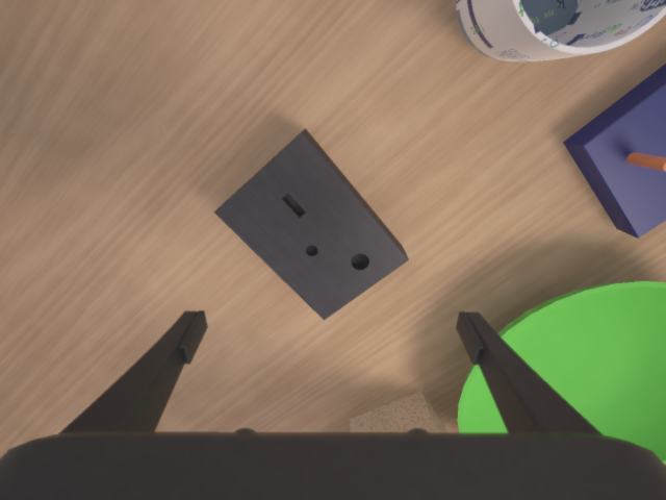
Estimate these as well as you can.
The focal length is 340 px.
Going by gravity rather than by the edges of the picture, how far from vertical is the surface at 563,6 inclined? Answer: 90°
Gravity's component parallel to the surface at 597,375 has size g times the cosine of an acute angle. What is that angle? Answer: 90°
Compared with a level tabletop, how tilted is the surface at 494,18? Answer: 89°
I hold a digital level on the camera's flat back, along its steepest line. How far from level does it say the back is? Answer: 24°
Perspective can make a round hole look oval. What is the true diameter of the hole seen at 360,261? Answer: 1 centimeter
